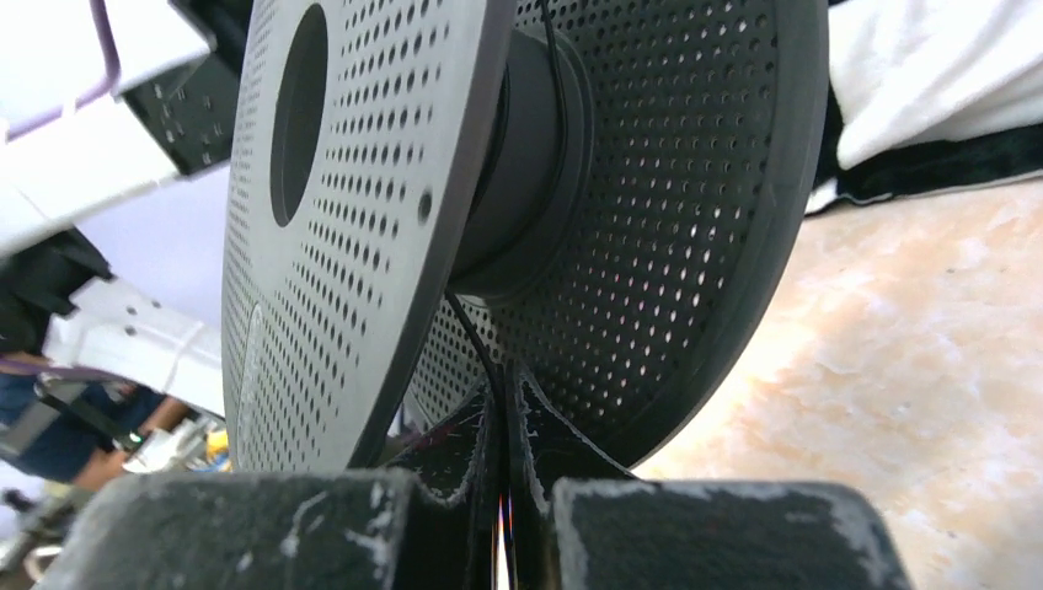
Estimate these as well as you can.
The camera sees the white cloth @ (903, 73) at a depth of 33.2 centimeters.
